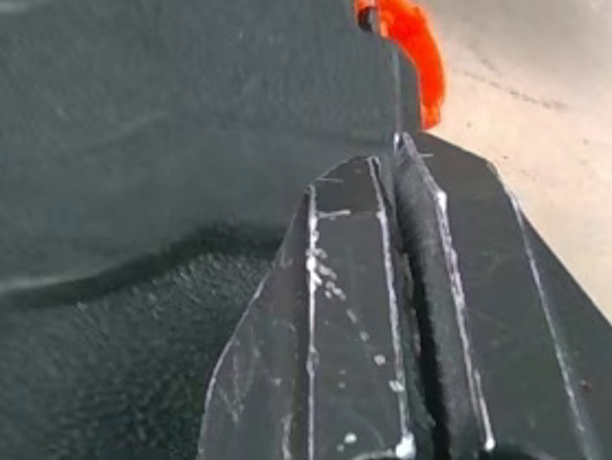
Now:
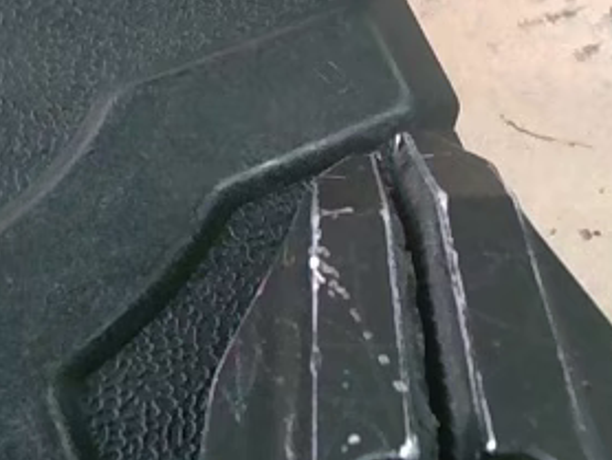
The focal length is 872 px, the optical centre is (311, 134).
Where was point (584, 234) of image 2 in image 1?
hidden
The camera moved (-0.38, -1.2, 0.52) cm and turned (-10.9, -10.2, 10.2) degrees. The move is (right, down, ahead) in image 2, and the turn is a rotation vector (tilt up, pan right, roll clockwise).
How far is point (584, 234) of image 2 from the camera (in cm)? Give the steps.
Match in image 1: hidden, so can't triangulate
Depth ≈ 15.6 cm
